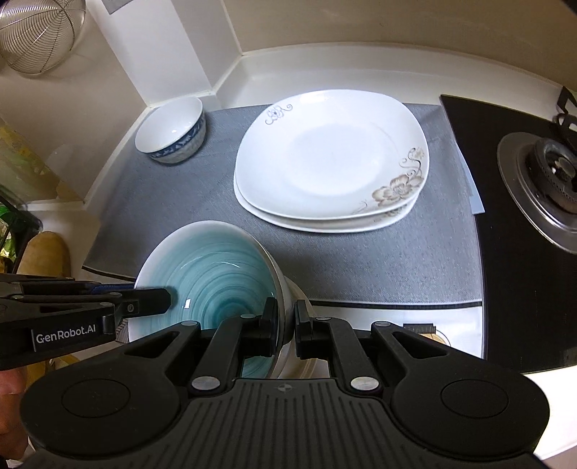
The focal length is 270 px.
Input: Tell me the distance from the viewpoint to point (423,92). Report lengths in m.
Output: 0.365 m
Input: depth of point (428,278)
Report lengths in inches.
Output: 8.9 in
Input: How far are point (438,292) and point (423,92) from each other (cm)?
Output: 34.6 cm
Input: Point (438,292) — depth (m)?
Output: 0.218 m
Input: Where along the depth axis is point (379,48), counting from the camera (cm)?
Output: 38.0 cm
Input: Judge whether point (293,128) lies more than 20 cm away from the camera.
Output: yes
